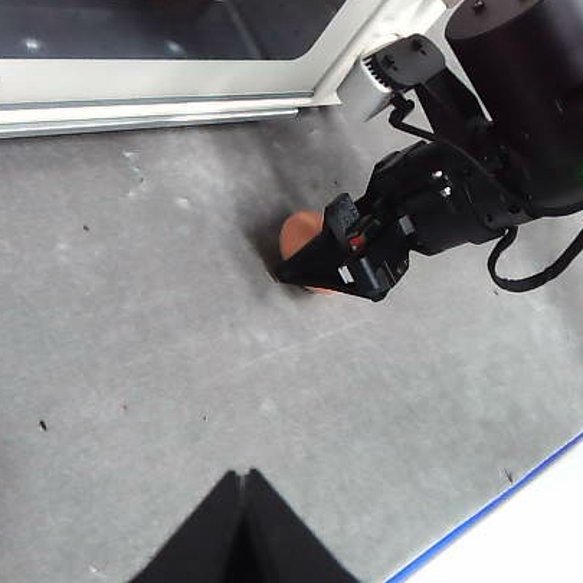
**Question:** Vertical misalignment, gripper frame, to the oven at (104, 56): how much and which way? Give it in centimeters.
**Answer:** Shift 8.5 centimetres up to line up.

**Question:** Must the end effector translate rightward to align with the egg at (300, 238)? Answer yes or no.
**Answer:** Yes

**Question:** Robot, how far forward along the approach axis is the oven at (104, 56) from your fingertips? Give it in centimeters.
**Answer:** I'd say 26.8 centimetres.

